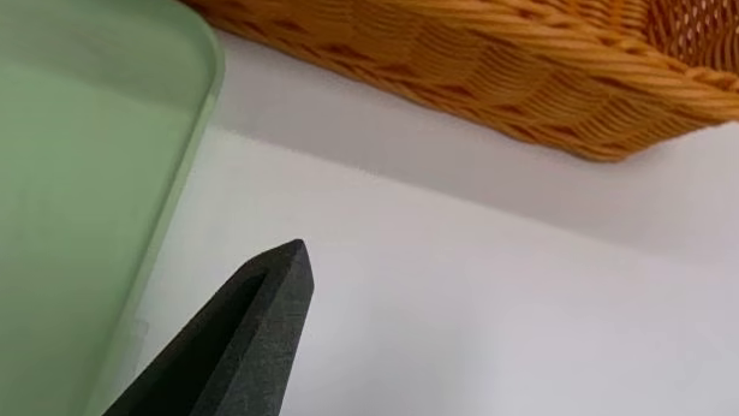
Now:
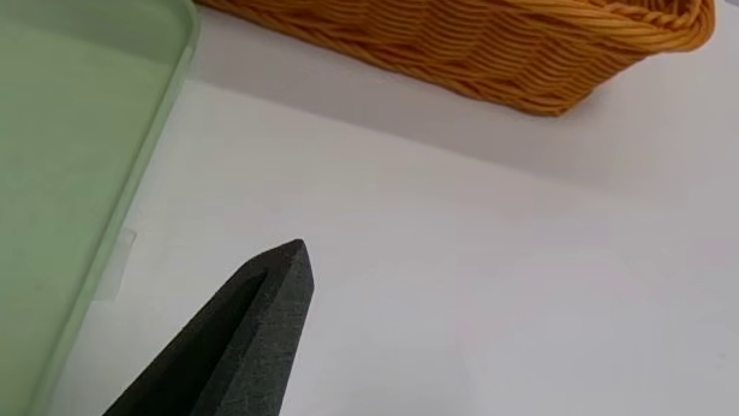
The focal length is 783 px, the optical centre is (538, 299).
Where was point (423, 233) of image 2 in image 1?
[466, 312]
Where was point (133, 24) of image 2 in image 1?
[152, 61]
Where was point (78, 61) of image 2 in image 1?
[90, 110]
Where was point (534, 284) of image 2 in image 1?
[585, 370]
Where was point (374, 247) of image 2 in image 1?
[412, 330]
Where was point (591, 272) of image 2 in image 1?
[648, 353]
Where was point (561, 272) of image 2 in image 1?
[615, 354]
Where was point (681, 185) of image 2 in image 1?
out of view
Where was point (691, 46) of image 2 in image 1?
out of view
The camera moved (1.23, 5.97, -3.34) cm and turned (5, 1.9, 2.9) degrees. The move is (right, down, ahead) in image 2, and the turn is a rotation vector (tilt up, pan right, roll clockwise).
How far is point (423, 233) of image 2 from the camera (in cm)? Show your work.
In image 1: (466, 312)
Lens distortion: small
Corrected for the turn = (466, 312) rotated by (-5, -1.9, -2.9) degrees = (442, 385)
Parallax in y = 385 - 233 = 152 px
Pixels from centre = 385 - 299 = 86 px
Depth = (focal length * move down - pixels from centre * move ahead) / parallax = (783 * 5.97 - 86 * (-3.34)) / 152 = (4674.51 - (-287.24)) / 152 = 4961.75 / 152 = 32.6 cm
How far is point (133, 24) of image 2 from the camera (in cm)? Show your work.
In image 1: (152, 61)
Lens distortion: small
Corrected for the turn = (152, 61) rotated by (-5, -1.9, -2.9) degrees = (118, 151)
Parallax in y = 151 - 24 = 127 px
Pixels from centre = 151 - 299 = -148 px
Depth = (focal length * move down - pixels from centre * move ahead) / parallax = (783 * 5.97 - (-148) * (-3.34)) / 127 = (4674.51 - 494.32) / 127 = 4180.19 / 127 = 32.9 cm
